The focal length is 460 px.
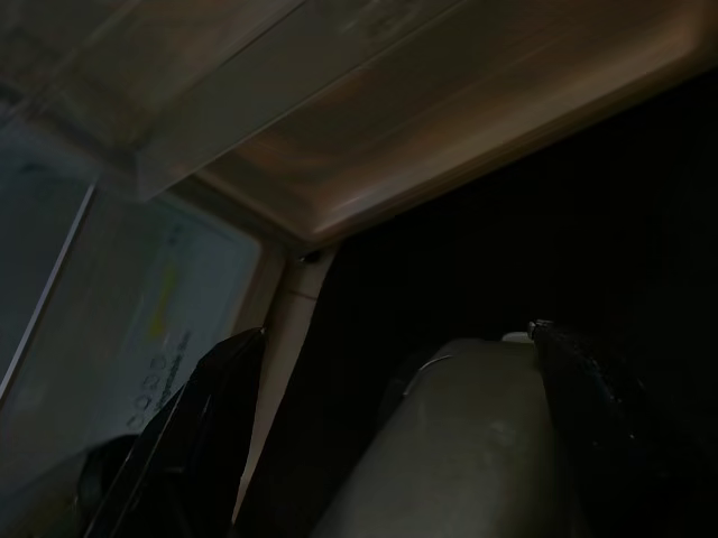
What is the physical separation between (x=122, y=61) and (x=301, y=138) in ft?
0.63

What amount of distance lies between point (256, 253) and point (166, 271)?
11.6 cm

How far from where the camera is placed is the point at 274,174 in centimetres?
52.9

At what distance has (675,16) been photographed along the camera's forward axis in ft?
1.25

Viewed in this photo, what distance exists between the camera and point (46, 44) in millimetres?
313

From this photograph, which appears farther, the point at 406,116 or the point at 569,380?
the point at 406,116

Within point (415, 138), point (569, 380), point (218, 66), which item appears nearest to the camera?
point (569, 380)

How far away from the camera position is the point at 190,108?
0.35 m

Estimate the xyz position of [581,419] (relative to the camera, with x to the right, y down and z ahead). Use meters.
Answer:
(0.039, 0.028, 0.080)

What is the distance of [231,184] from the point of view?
0.52 meters

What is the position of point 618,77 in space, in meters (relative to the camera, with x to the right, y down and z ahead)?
(0.243, -0.175, 0.421)

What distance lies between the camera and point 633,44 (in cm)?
40.4

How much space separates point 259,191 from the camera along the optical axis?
53.9 centimetres

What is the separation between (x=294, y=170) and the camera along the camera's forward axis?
0.53 m

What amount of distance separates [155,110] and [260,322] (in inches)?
12.86

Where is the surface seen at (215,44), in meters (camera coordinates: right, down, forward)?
(-0.105, -0.161, 0.329)

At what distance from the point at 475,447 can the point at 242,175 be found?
1.537 feet

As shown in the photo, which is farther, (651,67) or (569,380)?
(651,67)

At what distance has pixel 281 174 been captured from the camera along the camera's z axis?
52.9 cm

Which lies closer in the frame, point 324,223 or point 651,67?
point 651,67

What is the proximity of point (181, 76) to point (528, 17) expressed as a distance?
28.6 centimetres

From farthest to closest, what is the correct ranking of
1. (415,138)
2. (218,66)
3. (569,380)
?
(415,138) → (218,66) → (569,380)

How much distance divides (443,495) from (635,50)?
0.46 m
